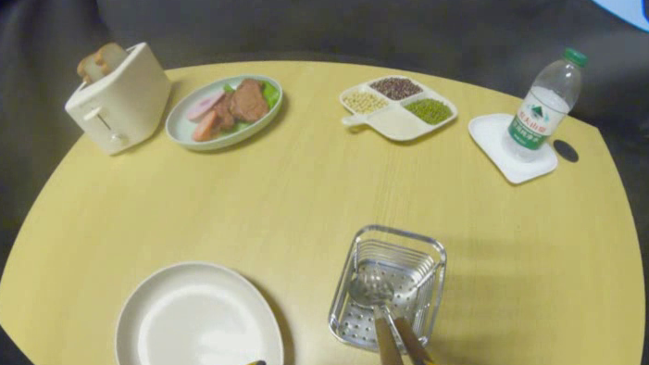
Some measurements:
Distance of the white coaster located at (511,147) from camera < 20 cm?
(1) No
(2) Yes
Answer: 1
How far is the round cream plate located at (195,331) from where the picture was taken?
(1) 41.9 cm
(2) 27.1 cm
Answer: 2
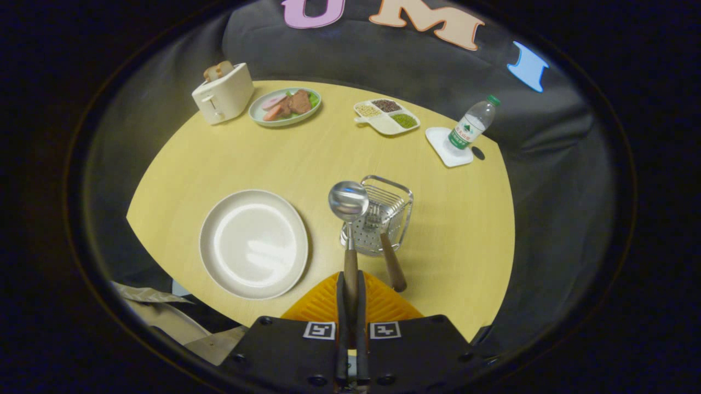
Distance of the spoon located at (349,219) from camera < 8 cm?
(1) No
(2) Yes
Answer: 1
How far is point (250,254) from where the picture was taken?
(1) 26.4 cm
(2) 14.4 cm
Answer: 1
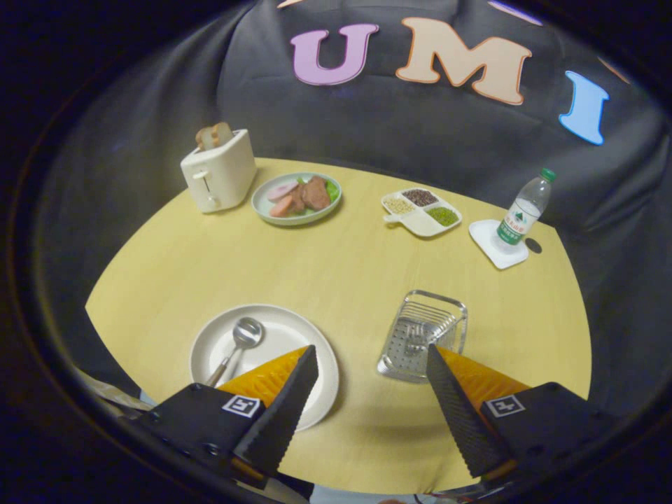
Distance of the yellow table located at (347,273) from camera < 10 cm?
(1) No
(2) Yes
Answer: 1
How far is point (404,252) from where the picture was taken?
(1) 18.3 cm
(2) 8.4 cm
(3) 40.1 cm
(4) 87.8 cm
Answer: 3
